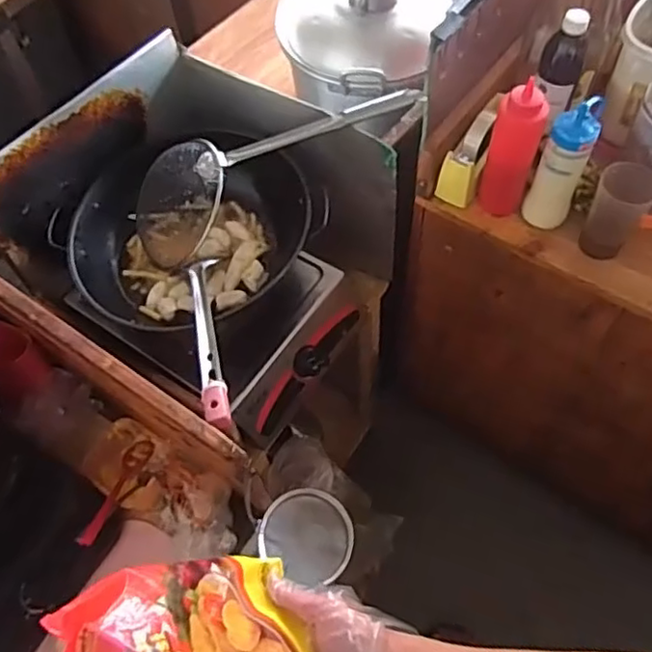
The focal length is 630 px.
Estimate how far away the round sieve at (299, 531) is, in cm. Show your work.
Edge pixels: (305, 488), (305, 586)
Actual size across the line of sight ≈ 12.0 cm
Size in pixels = 586 - 488 = 98 px
Distance = focal length × actual size / size in pixels = 630 × 12.0 / 98 = 77.1 cm
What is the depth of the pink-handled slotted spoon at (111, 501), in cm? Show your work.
Edge pixels: (148, 439), (78, 544)
Actual size across the line of sight ≈ 16.3 cm
Size in pixels = √((148 - 78)² + (544 - 439)²) = 126 px
Distance = focal length × actual size / size in pixels = 630 × 16.3 / 126 = 81.5 cm
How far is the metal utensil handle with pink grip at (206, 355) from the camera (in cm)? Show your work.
Edge pixels: (202, 260), (216, 428)
Actual size across the line of sight ≈ 20.3 cm
Size in pixels = √((216 - 202)² + (428 - 260)²) = 169 px
Distance = focal length × actual size / size in pixels = 630 × 20.3 / 169 = 75.7 cm
